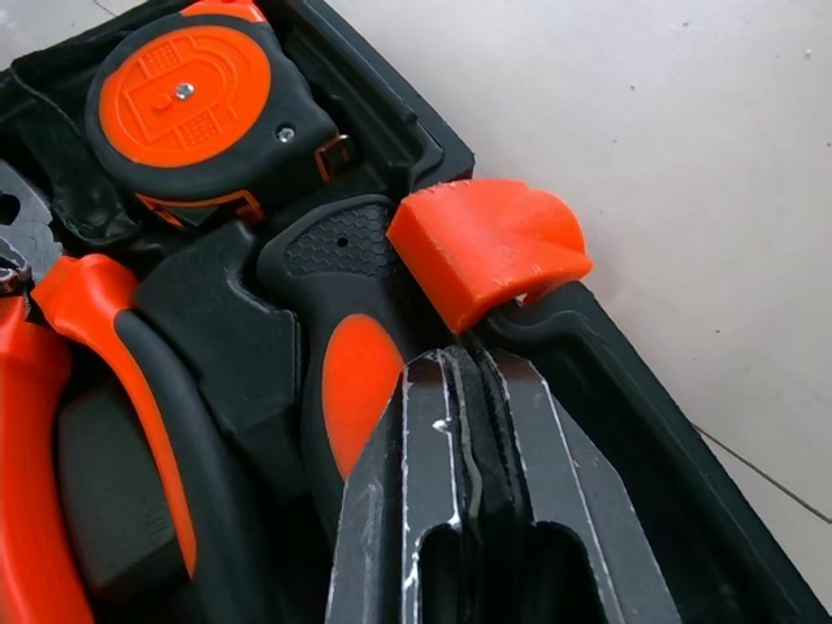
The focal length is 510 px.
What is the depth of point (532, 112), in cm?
15.7
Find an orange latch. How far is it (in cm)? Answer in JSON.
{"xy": [488, 247], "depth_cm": 10.3}
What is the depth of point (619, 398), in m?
0.098
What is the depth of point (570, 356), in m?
0.102
